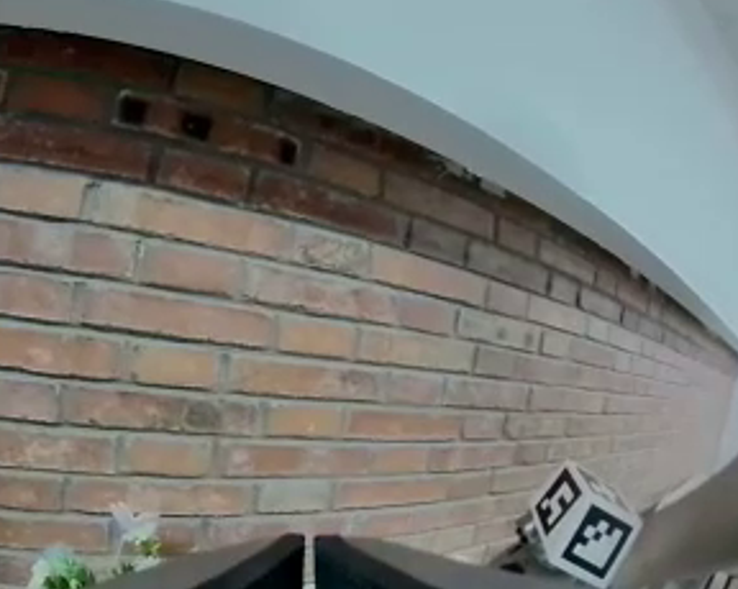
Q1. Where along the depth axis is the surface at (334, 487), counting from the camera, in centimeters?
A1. 53.0

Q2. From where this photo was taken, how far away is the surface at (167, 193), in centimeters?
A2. 40.7

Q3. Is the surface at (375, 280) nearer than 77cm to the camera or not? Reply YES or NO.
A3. YES

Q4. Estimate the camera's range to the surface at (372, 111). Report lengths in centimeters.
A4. 46.6

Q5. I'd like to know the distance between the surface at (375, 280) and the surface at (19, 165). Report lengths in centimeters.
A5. 47.3

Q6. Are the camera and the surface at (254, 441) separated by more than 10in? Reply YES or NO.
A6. YES

